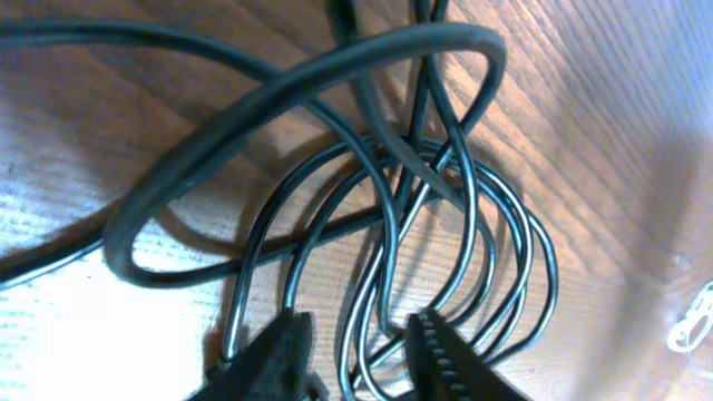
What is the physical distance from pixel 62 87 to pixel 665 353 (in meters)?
0.80

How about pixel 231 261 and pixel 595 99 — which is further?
pixel 595 99

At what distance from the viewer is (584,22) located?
16.4 centimetres

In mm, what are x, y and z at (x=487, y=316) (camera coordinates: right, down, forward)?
(77, 70, 218)

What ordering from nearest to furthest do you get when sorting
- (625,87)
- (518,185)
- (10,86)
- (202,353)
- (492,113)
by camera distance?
(10,86) < (202,353) < (492,113) < (518,185) < (625,87)

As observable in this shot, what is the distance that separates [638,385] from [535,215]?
58.5 centimetres

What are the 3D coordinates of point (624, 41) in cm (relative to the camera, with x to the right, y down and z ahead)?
(13.9, -8.4, 18.8)

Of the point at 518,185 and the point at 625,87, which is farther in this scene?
the point at 625,87

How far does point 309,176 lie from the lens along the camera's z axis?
11.7cm

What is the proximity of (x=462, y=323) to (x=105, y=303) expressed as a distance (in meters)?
0.17

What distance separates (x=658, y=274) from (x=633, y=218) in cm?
16.4

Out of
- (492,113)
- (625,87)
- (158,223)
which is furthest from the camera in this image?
(625,87)

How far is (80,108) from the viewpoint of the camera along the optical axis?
0.08m

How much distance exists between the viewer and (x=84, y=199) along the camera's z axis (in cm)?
8.8

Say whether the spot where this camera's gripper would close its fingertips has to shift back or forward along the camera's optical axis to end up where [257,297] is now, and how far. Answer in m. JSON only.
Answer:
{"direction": "forward", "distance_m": 0.031}

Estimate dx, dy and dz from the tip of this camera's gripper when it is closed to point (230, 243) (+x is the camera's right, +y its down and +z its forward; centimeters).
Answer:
(-4.0, -2.1, 1.8)

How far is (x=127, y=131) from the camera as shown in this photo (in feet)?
0.29

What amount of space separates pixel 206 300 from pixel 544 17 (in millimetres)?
170

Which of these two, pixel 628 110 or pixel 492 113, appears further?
pixel 628 110

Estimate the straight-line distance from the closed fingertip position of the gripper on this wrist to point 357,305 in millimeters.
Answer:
56

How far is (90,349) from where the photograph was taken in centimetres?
10.2

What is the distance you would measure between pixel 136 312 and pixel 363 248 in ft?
0.26

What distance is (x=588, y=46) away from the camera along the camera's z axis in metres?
0.17

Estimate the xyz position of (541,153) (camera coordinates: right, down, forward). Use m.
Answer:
(0.093, -0.025, 0.185)

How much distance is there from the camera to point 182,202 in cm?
10.0

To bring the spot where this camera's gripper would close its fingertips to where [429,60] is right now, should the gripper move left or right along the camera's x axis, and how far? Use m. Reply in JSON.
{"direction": "right", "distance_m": 0.024}

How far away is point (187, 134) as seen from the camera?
95 mm
